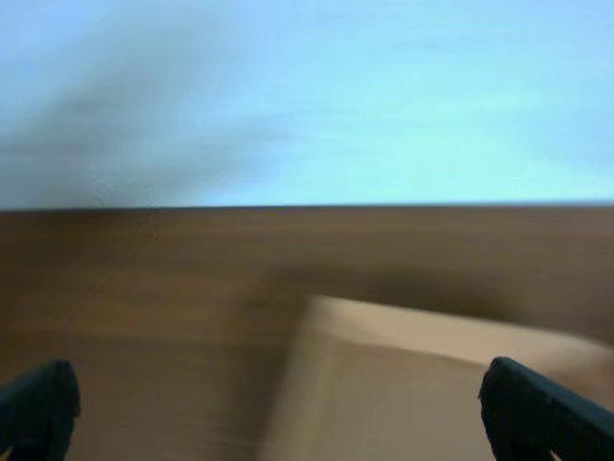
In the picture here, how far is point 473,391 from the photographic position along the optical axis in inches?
13.81

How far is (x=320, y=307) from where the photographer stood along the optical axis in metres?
0.401

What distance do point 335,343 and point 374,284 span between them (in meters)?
0.067

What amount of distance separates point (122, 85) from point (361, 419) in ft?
1.090

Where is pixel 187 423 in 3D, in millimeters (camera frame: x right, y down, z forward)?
(-110, 177, 373)

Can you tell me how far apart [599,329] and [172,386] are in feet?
1.250

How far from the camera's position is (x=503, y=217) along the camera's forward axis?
1.356 ft

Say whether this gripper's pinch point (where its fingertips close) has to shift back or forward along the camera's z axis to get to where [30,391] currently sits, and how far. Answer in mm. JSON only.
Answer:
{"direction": "back", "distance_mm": 20}

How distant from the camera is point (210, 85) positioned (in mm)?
306

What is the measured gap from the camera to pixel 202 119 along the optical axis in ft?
1.119

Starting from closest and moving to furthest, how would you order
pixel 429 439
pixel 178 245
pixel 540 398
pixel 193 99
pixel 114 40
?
pixel 540 398 < pixel 114 40 < pixel 193 99 < pixel 429 439 < pixel 178 245

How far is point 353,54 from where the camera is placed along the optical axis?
0.274m

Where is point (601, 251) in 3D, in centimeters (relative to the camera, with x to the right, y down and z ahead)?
(26.5, 1.9, 38.5)

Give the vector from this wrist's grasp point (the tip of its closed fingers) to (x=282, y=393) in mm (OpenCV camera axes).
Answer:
(-17, 113, 277)

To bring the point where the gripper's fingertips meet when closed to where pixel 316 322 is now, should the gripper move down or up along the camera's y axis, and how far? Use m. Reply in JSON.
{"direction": "down", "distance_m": 0.053}

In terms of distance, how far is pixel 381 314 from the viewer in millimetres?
390

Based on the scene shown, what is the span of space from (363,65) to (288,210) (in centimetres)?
20.4

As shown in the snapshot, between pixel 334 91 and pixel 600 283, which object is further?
pixel 600 283

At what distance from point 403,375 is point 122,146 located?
12.97 inches

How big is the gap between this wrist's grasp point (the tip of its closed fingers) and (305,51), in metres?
0.235

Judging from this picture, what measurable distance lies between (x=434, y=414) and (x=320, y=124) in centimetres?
25.6

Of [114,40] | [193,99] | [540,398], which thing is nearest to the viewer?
[540,398]

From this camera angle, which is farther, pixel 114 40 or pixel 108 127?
pixel 108 127

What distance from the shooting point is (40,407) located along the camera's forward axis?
7.8 cm

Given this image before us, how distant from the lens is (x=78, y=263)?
469mm

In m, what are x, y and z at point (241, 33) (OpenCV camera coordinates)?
(-0.042, -0.126, 0.263)

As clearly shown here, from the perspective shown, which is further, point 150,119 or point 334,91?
point 150,119
